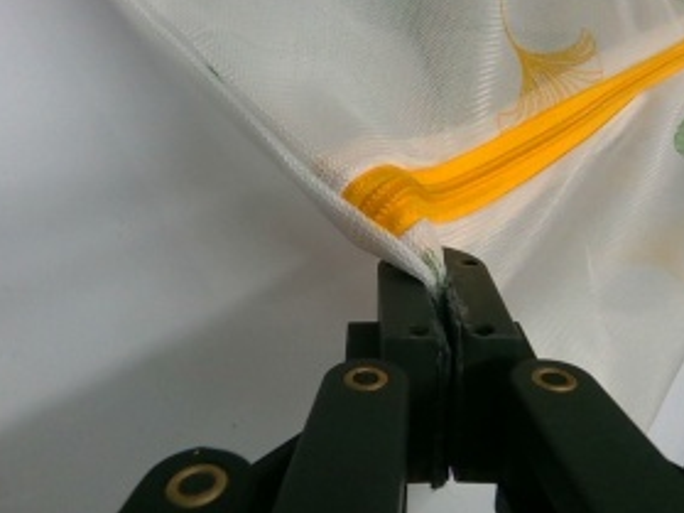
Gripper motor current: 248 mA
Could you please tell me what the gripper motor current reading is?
The gripper motor current is 248 mA.
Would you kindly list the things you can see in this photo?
Black gripper, patterned white fabric, yellow-orange zip, pale surface
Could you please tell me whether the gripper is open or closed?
Closed, pinching some fabric
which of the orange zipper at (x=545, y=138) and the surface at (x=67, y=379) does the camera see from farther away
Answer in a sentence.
Of the orange zipper at (x=545, y=138) and the surface at (x=67, y=379), the more remote from the camera is the orange zipper at (x=545, y=138).
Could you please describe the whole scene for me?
A black gripper with brass-coloured rings at its joints is holding the edge of a thin white fabric item. The fabric has a bright yellow-orange zip and a printed leaf-like pattern. Behind it is a plain, pale surface with a soft shadow across it.
